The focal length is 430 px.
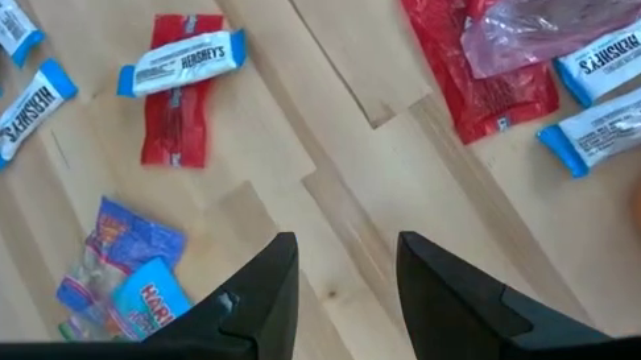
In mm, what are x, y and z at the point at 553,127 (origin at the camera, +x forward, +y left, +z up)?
(242, -131, 30)

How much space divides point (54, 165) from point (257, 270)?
32.0cm

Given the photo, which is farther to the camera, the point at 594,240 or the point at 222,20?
the point at 222,20

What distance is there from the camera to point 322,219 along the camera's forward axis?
0.911ft

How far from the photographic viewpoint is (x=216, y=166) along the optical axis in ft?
0.976

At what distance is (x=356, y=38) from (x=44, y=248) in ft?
0.930

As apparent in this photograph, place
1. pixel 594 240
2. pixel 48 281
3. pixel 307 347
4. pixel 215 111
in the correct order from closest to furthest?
pixel 594 240 → pixel 307 347 → pixel 215 111 → pixel 48 281

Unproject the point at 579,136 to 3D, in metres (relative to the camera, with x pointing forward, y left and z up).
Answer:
(0.233, -0.141, 0.024)

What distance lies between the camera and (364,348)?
0.878ft

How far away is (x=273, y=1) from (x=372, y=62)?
8.2 cm

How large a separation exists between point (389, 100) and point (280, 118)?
7.3 cm

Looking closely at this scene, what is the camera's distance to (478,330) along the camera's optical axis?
66 millimetres

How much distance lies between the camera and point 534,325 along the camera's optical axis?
62 mm

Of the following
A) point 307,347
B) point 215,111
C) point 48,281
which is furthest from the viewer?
point 48,281

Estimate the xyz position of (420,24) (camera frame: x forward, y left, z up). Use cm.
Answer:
(26.4, -6.1, 9.5)

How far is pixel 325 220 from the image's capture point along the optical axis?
0.277 meters

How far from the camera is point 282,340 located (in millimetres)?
77

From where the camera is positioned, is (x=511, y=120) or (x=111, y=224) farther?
(x=111, y=224)

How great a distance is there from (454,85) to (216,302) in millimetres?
226

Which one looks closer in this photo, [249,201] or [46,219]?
[249,201]

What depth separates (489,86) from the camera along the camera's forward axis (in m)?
0.250

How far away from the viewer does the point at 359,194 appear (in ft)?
0.895

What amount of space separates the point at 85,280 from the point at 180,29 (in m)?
0.196
